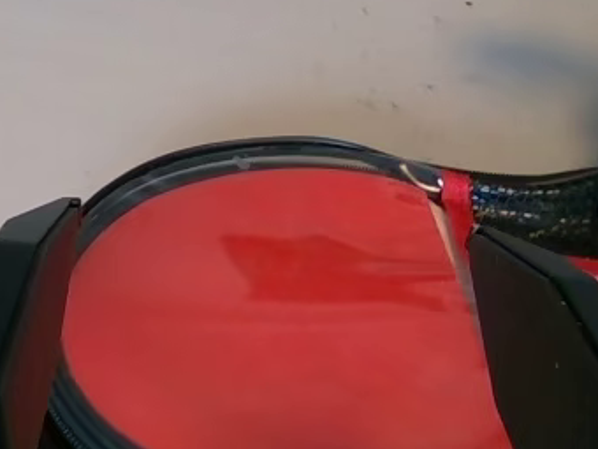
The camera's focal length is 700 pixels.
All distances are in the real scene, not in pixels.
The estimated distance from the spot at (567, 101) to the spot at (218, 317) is 8.7 in.
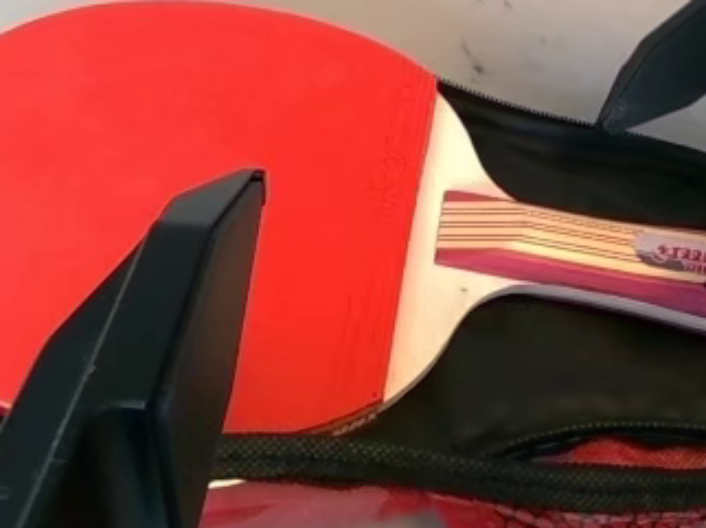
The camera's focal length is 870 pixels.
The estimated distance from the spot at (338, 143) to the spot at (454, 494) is 4.6 in.
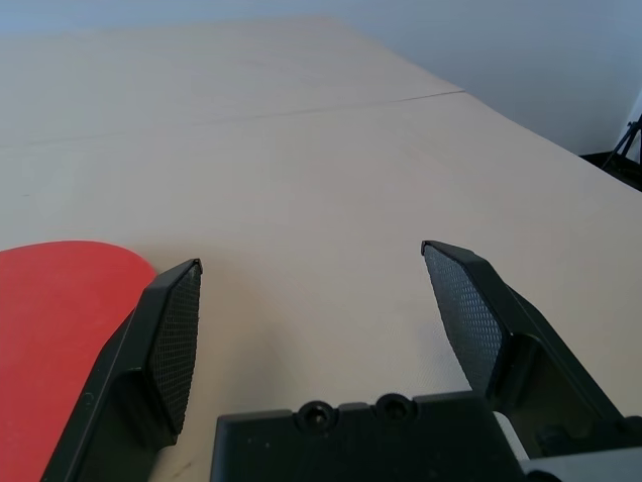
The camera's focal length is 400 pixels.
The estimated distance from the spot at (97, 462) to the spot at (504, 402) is 3.4 in.
